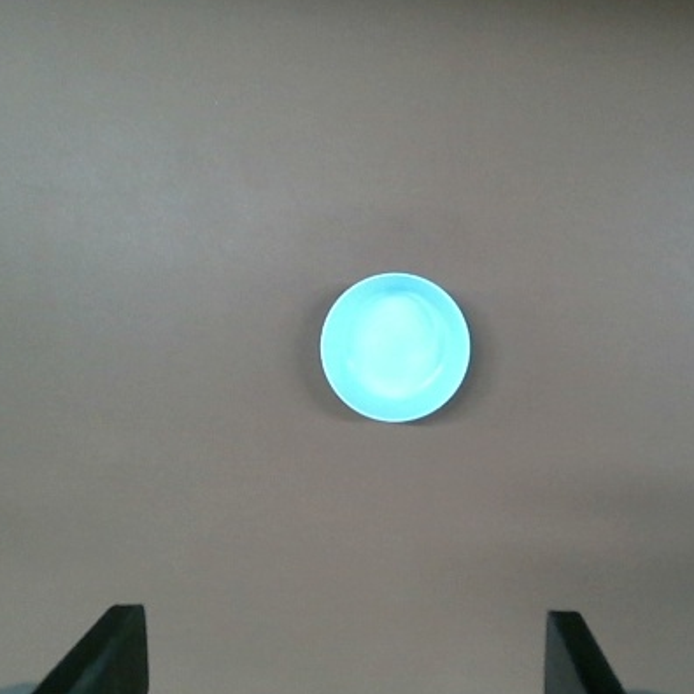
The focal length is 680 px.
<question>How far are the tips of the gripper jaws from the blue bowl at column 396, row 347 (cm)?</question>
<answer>About 43.1 centimeters.</answer>
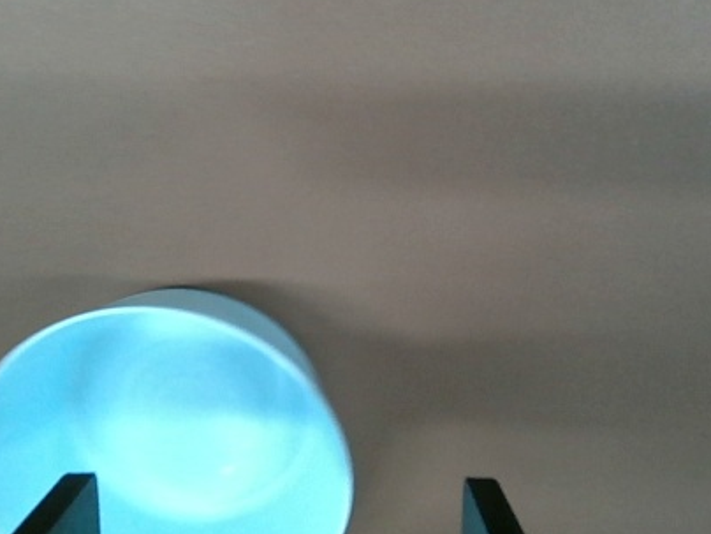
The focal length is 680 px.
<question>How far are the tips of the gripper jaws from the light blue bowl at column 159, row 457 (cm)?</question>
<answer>About 10.5 centimeters.</answer>
